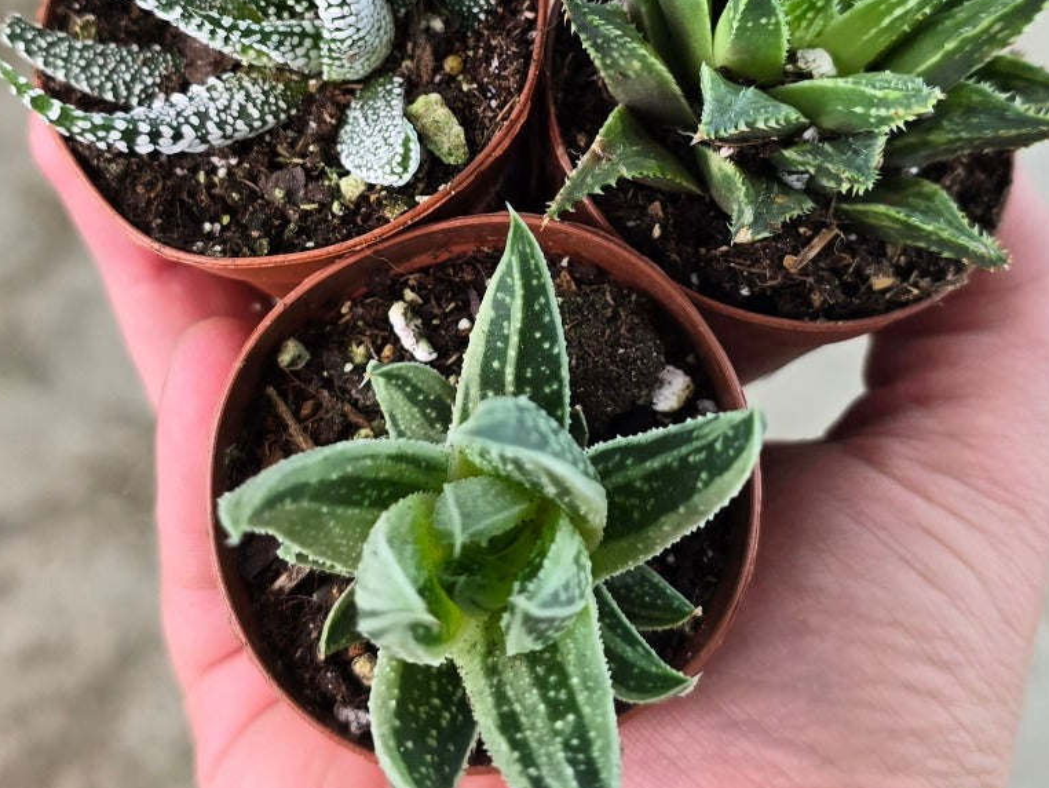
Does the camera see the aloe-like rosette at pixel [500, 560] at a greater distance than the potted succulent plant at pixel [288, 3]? no
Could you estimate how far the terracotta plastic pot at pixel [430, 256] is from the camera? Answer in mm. 203 mm
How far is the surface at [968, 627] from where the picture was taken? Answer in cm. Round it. 21 cm
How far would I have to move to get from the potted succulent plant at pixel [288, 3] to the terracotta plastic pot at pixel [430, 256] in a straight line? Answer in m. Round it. 0.03 m
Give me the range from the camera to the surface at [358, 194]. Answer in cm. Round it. 21 cm
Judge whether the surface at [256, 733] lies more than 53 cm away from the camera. no
